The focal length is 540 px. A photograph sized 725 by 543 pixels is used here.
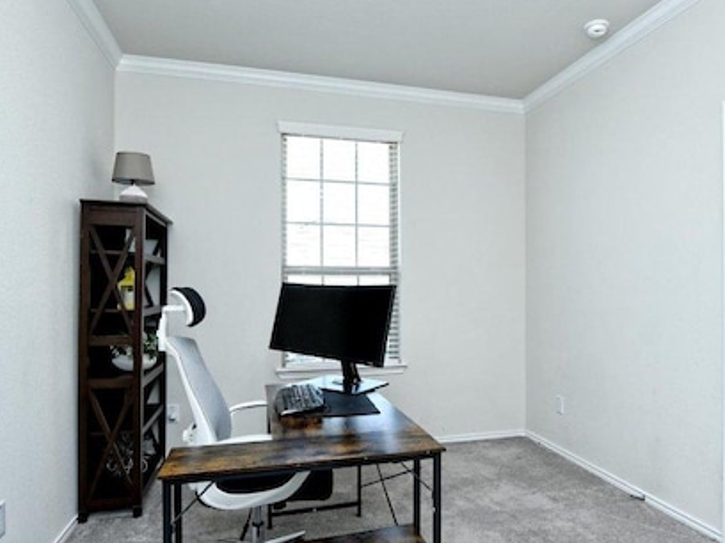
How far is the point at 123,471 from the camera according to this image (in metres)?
3.04

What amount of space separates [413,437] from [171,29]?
291 centimetres

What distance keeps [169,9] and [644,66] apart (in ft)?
9.04

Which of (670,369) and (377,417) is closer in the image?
(377,417)

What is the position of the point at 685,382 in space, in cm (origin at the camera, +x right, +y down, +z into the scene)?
(173, 59, 271)

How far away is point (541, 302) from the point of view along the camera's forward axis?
4.20m

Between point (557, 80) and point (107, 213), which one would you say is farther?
point (557, 80)

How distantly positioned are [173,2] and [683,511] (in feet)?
12.8

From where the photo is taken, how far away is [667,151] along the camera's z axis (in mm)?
2870

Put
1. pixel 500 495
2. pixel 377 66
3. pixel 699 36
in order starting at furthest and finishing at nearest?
pixel 377 66 → pixel 500 495 → pixel 699 36

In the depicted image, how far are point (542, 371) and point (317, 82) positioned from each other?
112 inches

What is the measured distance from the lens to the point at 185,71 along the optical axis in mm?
3985

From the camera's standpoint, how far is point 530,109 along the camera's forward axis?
4.40 meters

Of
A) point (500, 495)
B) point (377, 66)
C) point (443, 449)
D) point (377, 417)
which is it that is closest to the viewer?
point (443, 449)

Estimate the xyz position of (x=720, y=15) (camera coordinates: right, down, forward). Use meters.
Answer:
(1.77, -1.27, 2.51)

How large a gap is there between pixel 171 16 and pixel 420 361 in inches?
113

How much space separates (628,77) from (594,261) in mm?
1178

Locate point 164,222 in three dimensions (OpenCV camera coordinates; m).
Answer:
(-1.26, -0.31, 3.66)

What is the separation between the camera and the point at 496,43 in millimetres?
3425

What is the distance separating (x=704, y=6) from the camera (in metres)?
2.61

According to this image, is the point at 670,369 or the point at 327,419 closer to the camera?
the point at 327,419

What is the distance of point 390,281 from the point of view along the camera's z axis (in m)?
4.28

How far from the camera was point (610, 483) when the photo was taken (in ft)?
10.7
